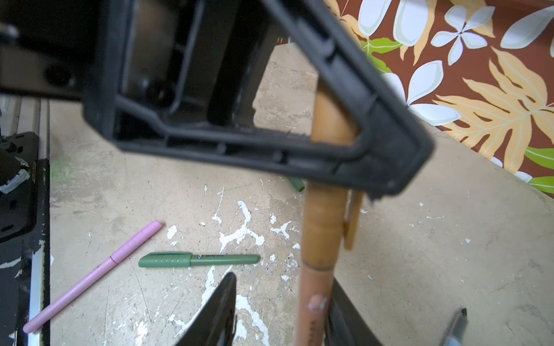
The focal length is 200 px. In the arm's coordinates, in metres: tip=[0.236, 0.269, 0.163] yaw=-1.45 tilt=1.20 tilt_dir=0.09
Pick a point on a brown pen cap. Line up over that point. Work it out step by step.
Brown pen cap: pixel (322, 222)
Going straight down, the gripper lands at: (263, 323)
Offset right in the image ≈ 0.010 m
Offset up in the image ≈ 0.003 m
Image right, in the arm's axes = (cos(yaw), sin(yaw)) = (cos(-1.45), sin(-1.45)) = (0.121, -0.993)
Image up, in the arm's axes = (-sin(yaw), cos(yaw)) = (0.993, 0.121)
Move = offset right * image right + offset up * image up = 0.010 * (0.121, -0.993) + 0.003 * (0.993, 0.121) = (0.004, -0.010) m
New position = tip + move = (0.236, 0.269) + (0.004, -0.010) = (0.240, 0.259) m
Length of the move = sqrt(0.004^2 + (-0.010)^2) = 0.011 m
Lined up to begin with (within 0.02 m)? 0.011 < 0.02, so yes
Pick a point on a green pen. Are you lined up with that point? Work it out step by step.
Green pen: pixel (224, 259)
Going straight down, the gripper lands at: (263, 323)
Offset right in the image ≈ -0.049 m
Offset up in the image ≈ 0.057 m
Image right, in the arm's axes = (cos(yaw), sin(yaw)) = (cos(-1.45), sin(-1.45)) = (0.121, -0.993)
Image up, in the arm's axes = (-sin(yaw), cos(yaw)) = (0.993, 0.121)
Move = offset right * image right + offset up * image up = -0.049 * (0.121, -0.993) + 0.057 * (0.993, 0.121) = (0.051, 0.056) m
New position = tip + move = (0.236, 0.269) + (0.051, 0.056) = (0.287, 0.325) m
Length of the move = sqrt(0.051^2 + 0.056^2) = 0.076 m
Lined up (within 0.02 m)? 0.076 >= 0.02, so no
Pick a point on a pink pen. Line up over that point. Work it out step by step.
Pink pen: pixel (86, 282)
Going straight down, the gripper lands at: (263, 323)
Offset right in the image ≈ -0.194 m
Offset up in the image ≈ 0.032 m
Image right, in the arm's axes = (cos(yaw), sin(yaw)) = (cos(-1.45), sin(-1.45)) = (0.121, -0.993)
Image up, in the arm's axes = (-sin(yaw), cos(yaw)) = (0.993, 0.121)
Move = offset right * image right + offset up * image up = -0.194 * (0.121, -0.993) + 0.032 * (0.993, 0.121) = (0.008, 0.197) m
New position = tip + move = (0.236, 0.269) + (0.008, 0.197) = (0.244, 0.466) m
Length of the move = sqrt(0.008^2 + 0.197^2) = 0.197 m
Lined up to begin with (within 0.02 m)? 0.197 >= 0.02, so no
